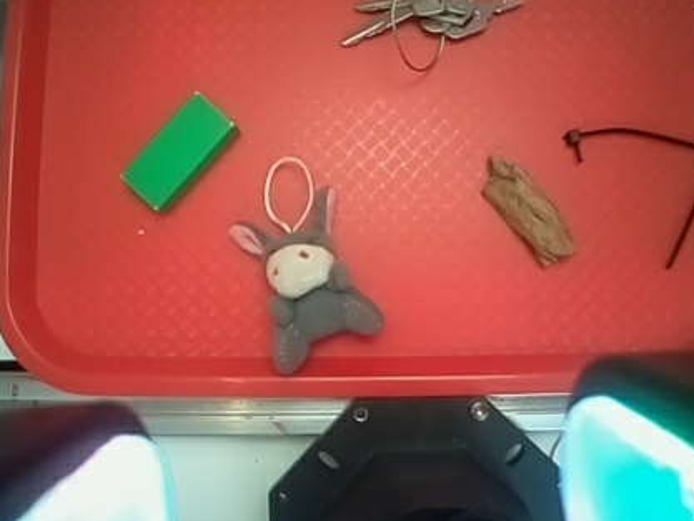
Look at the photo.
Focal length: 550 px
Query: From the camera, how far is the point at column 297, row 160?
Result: 28.7 cm
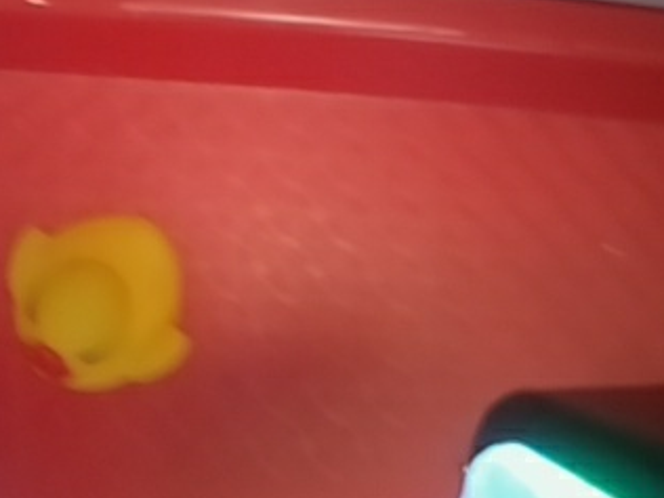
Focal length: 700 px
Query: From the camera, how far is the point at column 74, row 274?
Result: 10.9 cm
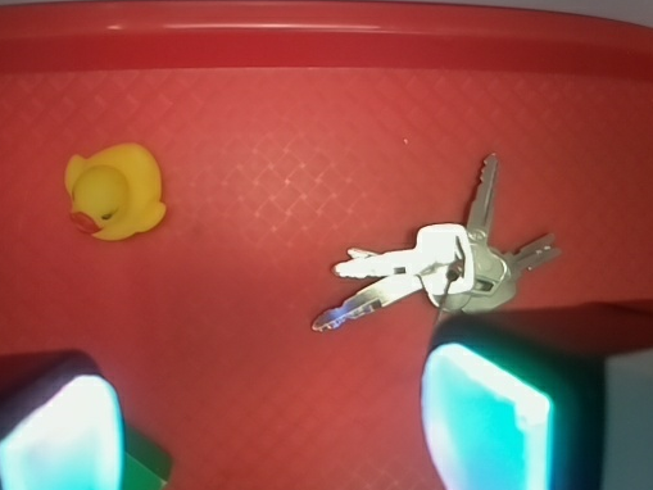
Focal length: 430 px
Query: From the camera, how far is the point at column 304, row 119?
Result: 14.7 cm
